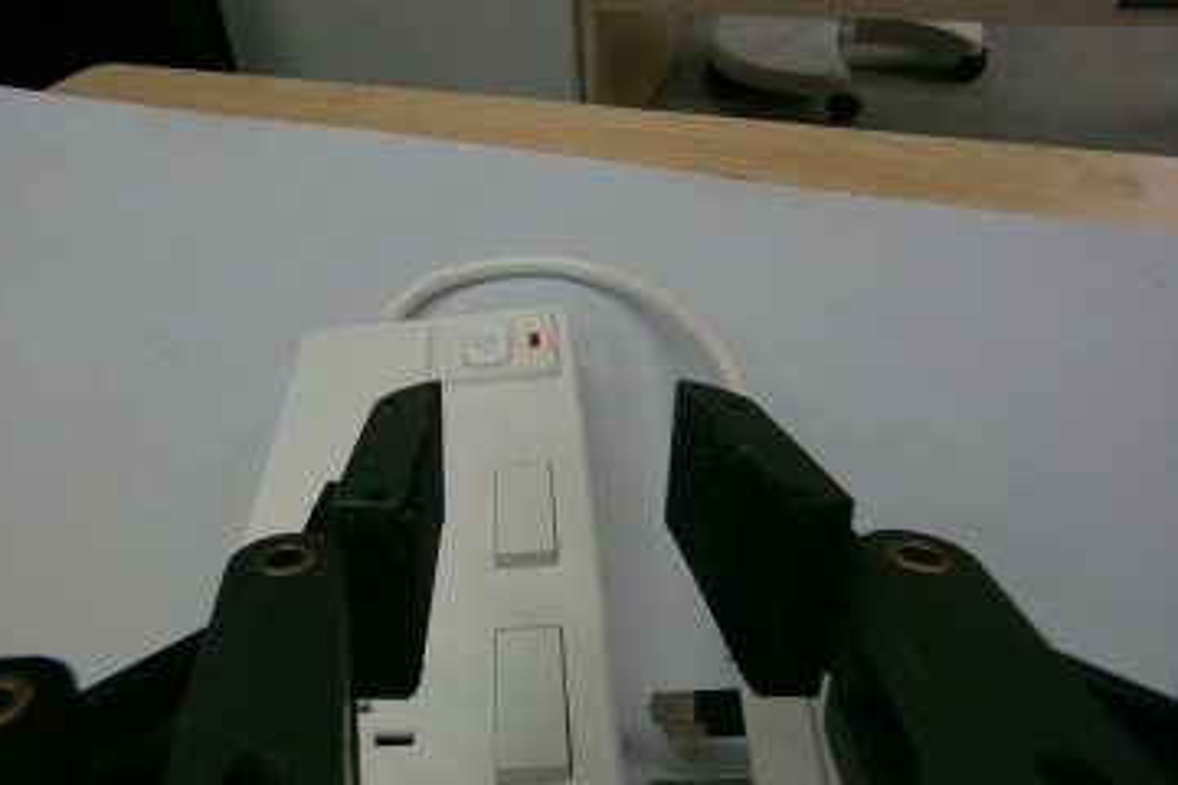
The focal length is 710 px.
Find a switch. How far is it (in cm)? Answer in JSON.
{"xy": [528, 668], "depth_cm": 14.0}
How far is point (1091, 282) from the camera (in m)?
0.230
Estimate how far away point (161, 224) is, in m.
0.338
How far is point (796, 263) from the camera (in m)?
0.256
